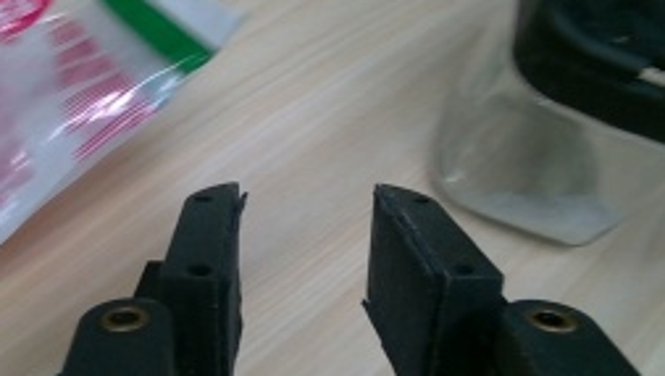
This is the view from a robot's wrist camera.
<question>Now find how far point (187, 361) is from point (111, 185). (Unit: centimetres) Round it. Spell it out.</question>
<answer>Fourteen centimetres.</answer>
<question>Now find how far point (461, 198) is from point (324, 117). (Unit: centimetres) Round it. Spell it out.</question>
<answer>Six centimetres.</answer>
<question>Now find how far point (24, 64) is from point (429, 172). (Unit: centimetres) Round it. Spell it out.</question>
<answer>Sixteen centimetres.</answer>
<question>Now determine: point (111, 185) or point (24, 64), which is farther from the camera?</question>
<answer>Point (111, 185).</answer>
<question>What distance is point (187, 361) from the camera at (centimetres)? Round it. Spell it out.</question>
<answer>Eight centimetres.</answer>
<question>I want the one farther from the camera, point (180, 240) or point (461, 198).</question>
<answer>Point (461, 198).</answer>
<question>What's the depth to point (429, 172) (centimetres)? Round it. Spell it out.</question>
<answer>Twenty-four centimetres.</answer>
